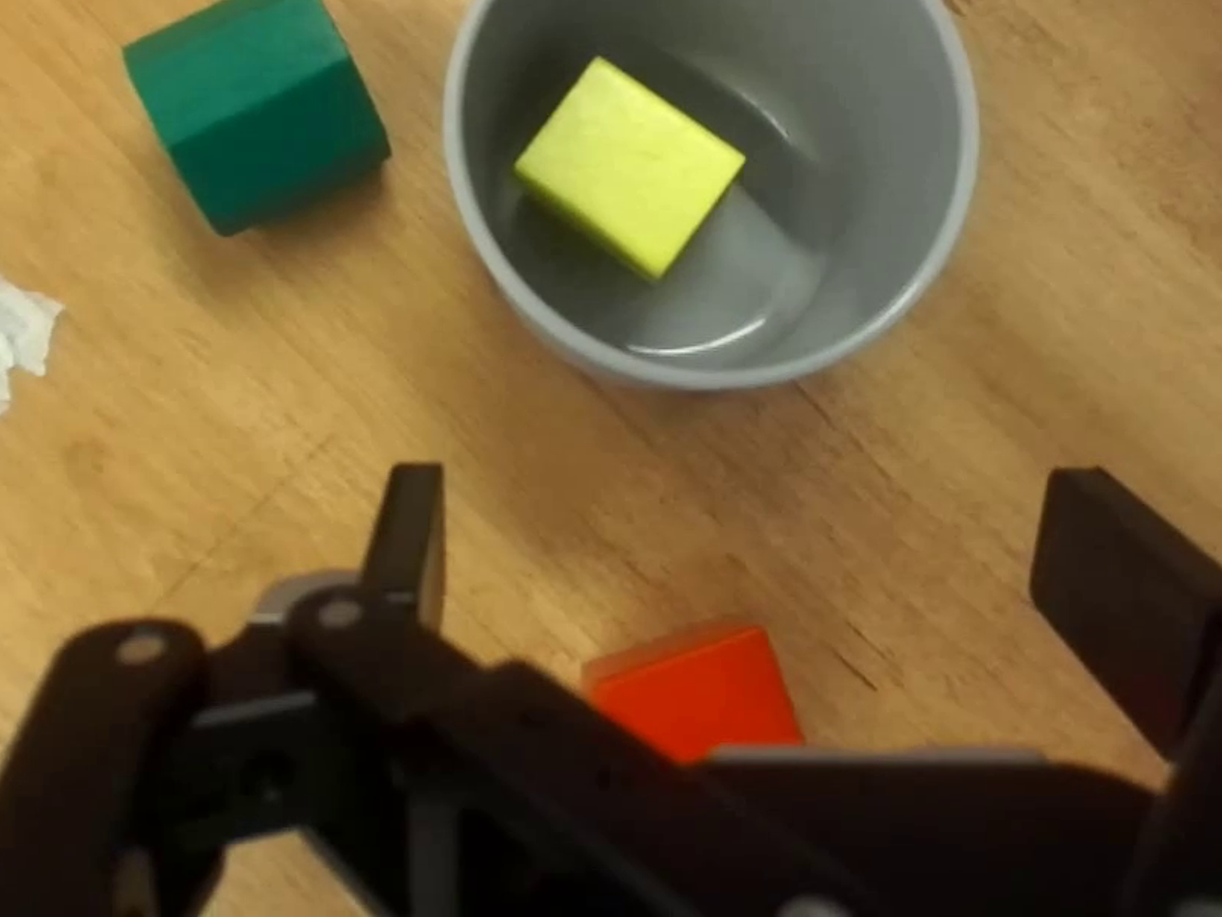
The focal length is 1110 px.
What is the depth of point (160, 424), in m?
0.23
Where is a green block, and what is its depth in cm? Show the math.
Location: (260, 100)
Opposite edges: (211, 4), (305, 205)
Size in pixels = √((305 − 211)² + (205 − 4)²) = 222 px
Real size ≈ 3.9 cm
Depth = focal length × real size ÷ size in pixels = 1110 × 3.9 ÷ 222 = 19.5 cm
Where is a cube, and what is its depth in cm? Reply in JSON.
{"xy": [700, 696], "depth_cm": 19.1}
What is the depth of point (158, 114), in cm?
19.6
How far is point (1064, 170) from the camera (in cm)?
23.9
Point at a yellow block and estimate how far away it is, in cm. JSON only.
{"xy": [627, 166], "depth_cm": 20.2}
